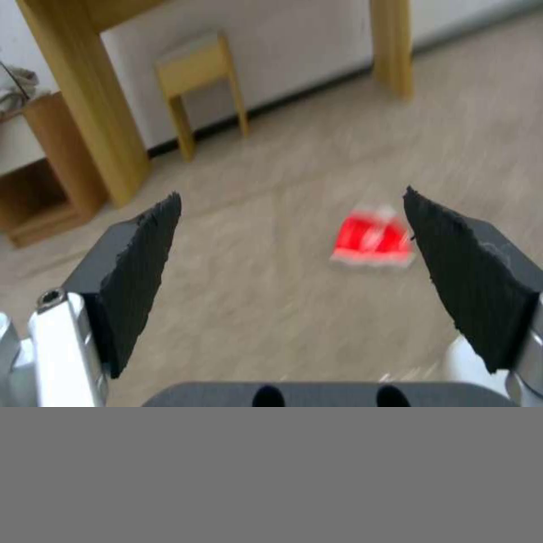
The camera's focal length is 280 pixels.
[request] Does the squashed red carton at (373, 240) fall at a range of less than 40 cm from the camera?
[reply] no
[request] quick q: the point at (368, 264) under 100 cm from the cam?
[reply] yes
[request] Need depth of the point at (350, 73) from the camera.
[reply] That's 152.1 cm.
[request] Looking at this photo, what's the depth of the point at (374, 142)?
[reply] About 97.0 cm from the camera.
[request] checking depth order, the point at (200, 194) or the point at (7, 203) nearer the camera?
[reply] It's the point at (200, 194).
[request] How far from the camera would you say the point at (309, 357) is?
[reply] Roughly 50.6 cm from the viewpoint.
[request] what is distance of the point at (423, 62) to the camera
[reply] About 136.7 cm.
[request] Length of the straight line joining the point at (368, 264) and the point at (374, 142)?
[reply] I'd say 48.3 cm.
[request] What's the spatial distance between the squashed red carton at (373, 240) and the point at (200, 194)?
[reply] About 74.0 cm.
